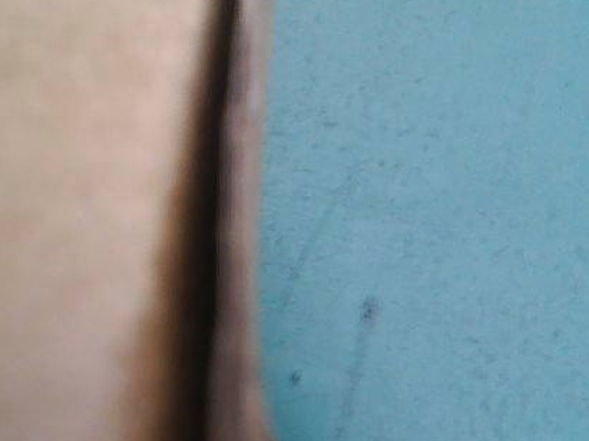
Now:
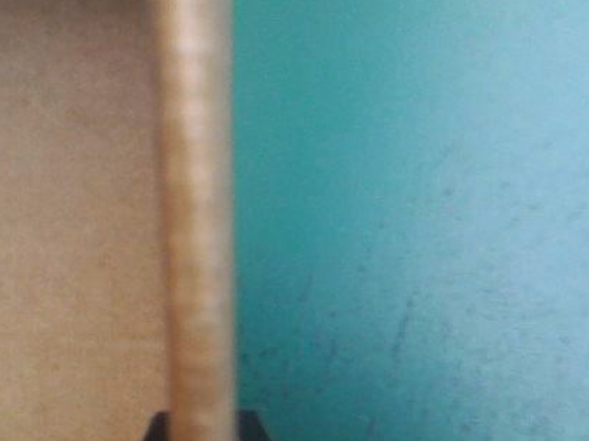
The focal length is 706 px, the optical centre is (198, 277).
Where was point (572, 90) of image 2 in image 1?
out of view
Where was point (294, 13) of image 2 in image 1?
out of view
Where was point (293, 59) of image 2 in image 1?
out of view
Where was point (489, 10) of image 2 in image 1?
out of view
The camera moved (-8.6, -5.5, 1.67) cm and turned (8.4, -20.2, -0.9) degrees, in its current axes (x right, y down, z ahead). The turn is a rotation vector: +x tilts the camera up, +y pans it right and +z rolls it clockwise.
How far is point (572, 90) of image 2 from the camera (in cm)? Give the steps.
Same point in image 1: out of view, so can't triangulate
Estimated depth ≈ 31.5 cm
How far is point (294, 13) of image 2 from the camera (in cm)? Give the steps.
Same point in image 1: out of view, so can't triangulate
Estimated depth ≈ 38.9 cm
